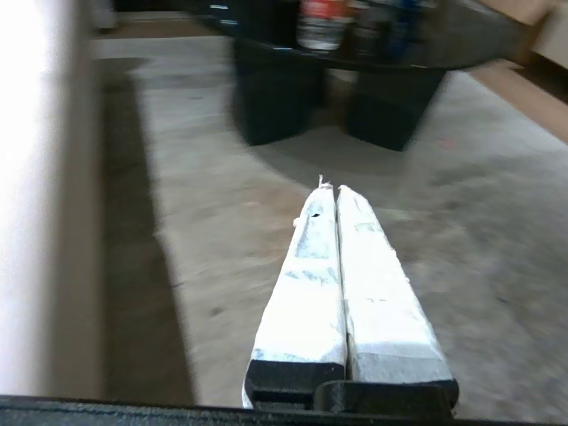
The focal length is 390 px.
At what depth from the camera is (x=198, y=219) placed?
1.005 metres

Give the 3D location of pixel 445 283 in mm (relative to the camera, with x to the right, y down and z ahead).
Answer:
(395, 172, 919)

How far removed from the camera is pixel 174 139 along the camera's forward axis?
124.4cm

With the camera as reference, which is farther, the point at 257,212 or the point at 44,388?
the point at 257,212

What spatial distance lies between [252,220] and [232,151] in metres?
0.307

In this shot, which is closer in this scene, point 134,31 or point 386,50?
point 386,50

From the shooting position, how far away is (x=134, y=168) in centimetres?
112.6

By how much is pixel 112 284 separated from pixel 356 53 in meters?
0.714

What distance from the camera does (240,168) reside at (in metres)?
1.163

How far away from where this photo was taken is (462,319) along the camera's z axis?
0.848 m

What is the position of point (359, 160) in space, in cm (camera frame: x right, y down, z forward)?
(24.5, -17.2, 124.1)

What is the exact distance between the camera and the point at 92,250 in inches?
24.14

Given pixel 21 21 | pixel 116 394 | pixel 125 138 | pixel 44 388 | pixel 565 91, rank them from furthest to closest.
1. pixel 565 91
2. pixel 125 138
3. pixel 21 21
4. pixel 116 394
5. pixel 44 388

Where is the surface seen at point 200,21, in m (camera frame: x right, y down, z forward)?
(-0.179, -0.409, 0.827)

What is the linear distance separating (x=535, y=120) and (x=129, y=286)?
166.1 centimetres

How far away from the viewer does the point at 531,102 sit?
5.521 ft

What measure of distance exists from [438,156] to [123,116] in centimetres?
107.9

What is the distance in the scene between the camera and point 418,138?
4.476 ft

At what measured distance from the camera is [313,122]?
137.5cm

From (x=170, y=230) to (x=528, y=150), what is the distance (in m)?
1.290

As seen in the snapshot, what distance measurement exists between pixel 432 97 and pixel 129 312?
3.265 feet

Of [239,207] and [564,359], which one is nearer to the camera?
[564,359]

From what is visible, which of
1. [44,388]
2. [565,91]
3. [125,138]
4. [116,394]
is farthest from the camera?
[565,91]
